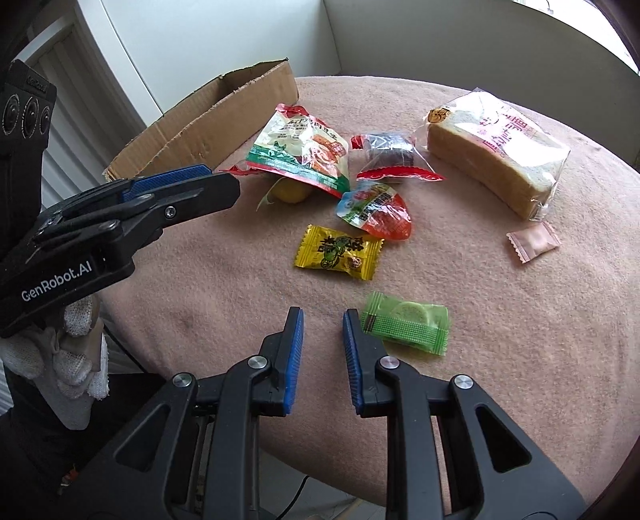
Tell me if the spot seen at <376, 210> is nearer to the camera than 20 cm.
yes
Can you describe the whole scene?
Several wrapped snacks and an open container are spread over a round surface covered with a soft cloth. Black robot grippers reach in from the left and the bottom, and a gloved hand is visible at the left.
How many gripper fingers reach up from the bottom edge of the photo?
Two gripper fingers reach up from the bottom edge.
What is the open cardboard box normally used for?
Holding or packing items
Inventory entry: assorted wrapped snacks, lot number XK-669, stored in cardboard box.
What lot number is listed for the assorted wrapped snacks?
XK-669
